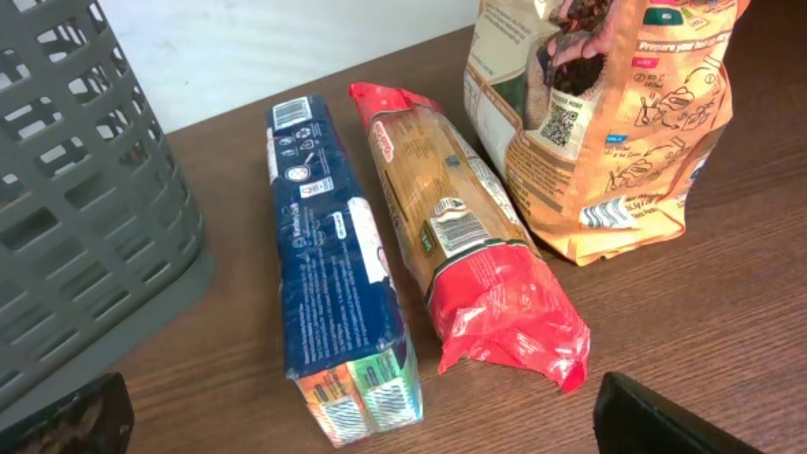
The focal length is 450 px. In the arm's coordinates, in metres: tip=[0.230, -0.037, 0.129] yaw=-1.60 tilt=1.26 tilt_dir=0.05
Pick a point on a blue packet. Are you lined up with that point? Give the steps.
Blue packet: at (338, 268)
Going straight down, the gripper lands: below the picture
Error right in the picture ≈ -0.033 m
Error up in the picture ≈ 0.107 m
Picture right, in the arm's axes = (cos(yaw), sin(yaw)) = (cos(-1.60), sin(-1.60)) = (-0.029, -1.000)
Picture up, in the arm's axes = (-sin(yaw), cos(yaw)) = (1.000, -0.029)
Move = error right × picture right + error up × picture up = -0.033 × (-0.029, -1.000) + 0.107 × (1.000, -0.029) = (0.108, 0.030) m
Target = tip + move = (0.230, -0.037) + (0.108, 0.030) = (0.338, -0.007) m
Distance to move = √(0.108² + 0.030²) = 0.112 m
Lined up (within 0.02 m)? 0.112 ≥ 0.02, so no
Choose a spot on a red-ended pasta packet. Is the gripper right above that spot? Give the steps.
Red-ended pasta packet: at (461, 249)
Going straight down, the gripper lands: below the picture
Error right in the picture ≈ 0.029 m
Error up in the picture ≈ 0.130 m
Picture right, in the arm's axes = (cos(yaw), sin(yaw)) = (cos(-1.60), sin(-1.60)) = (-0.029, -1.000)
Picture up, in the arm's axes = (-sin(yaw), cos(yaw)) = (1.000, -0.029)
Move = error right × picture right + error up × picture up = 0.029 × (-0.029, -1.000) + 0.130 × (1.000, -0.029) = (0.129, -0.033) m
Target = tip + move = (0.230, -0.037) + (0.129, -0.033) = (0.359, -0.070) m
Distance to move = √(0.129² + (-0.033)²) = 0.133 m
Lined up (within 0.02 m)? 0.133 ≥ 0.02, so no
